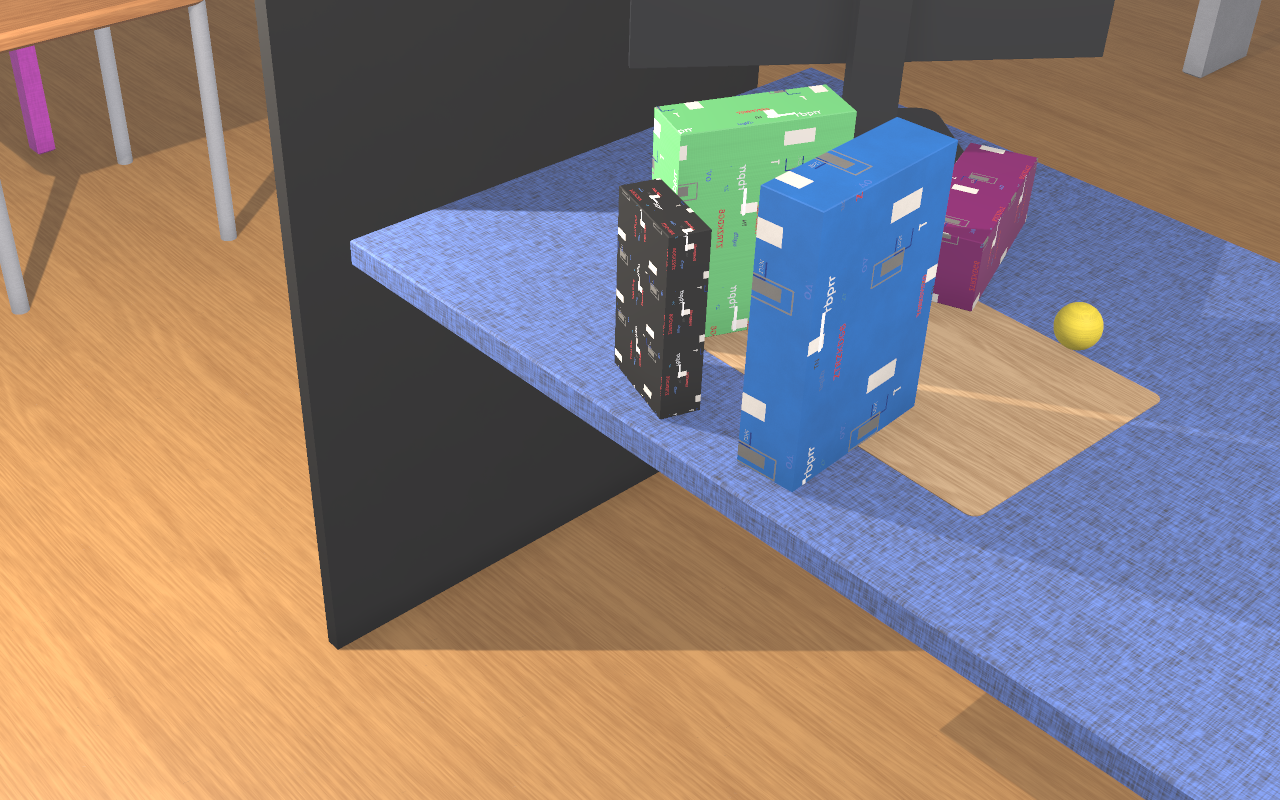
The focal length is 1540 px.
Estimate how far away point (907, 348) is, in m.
1.23
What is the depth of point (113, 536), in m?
2.05
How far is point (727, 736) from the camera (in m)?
1.79
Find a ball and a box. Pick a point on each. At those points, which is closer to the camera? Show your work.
Ball: pixel (1078, 326), depth ≈ 134.0 cm
Box: pixel (841, 297), depth ≈ 111.6 cm
Compare the depths: 111.6 < 134.0
Closer to the camera: box
